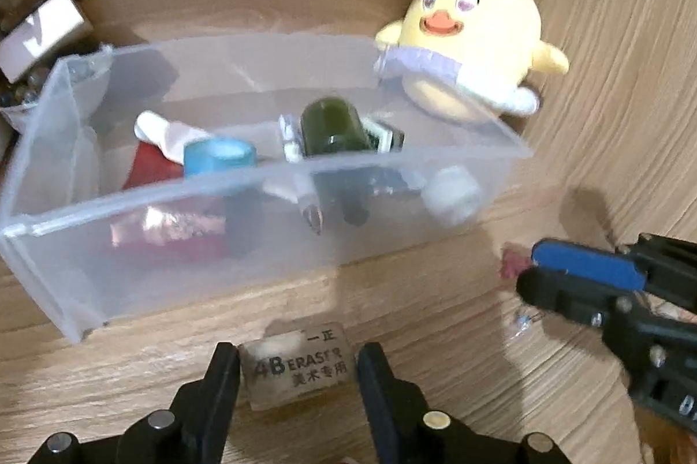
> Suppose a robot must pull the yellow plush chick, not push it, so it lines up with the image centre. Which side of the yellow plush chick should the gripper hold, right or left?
Left.
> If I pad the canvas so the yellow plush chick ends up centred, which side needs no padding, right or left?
Left.
